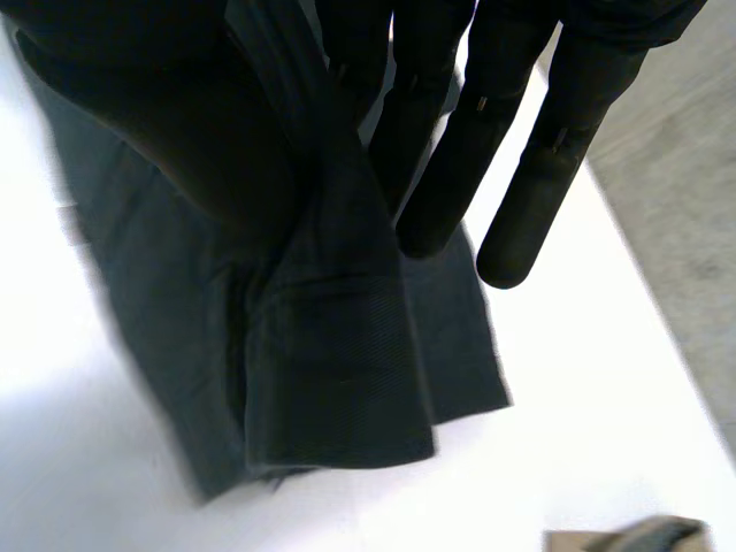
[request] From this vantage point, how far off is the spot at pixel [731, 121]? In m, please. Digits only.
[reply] 0.534
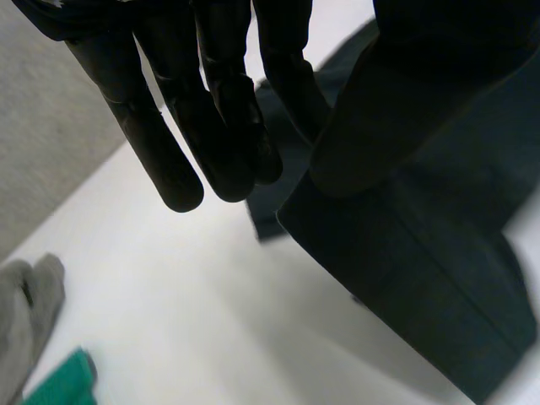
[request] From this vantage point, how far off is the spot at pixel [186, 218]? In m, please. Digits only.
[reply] 0.449
